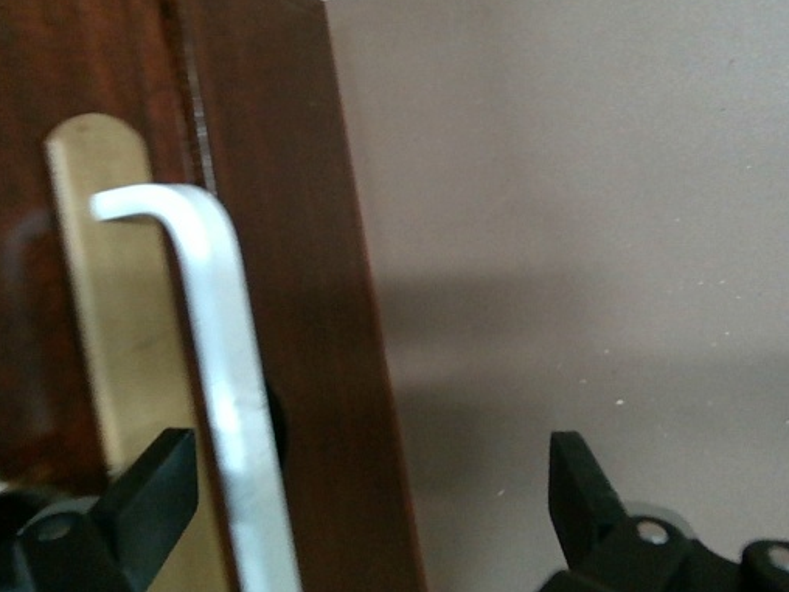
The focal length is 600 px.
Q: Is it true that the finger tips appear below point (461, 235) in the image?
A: Yes.
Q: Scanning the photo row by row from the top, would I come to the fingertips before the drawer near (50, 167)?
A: No.
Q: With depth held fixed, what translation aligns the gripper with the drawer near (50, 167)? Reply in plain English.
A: Move 7.6 cm left and 8.0 cm up to align with the drawer near (50, 167).
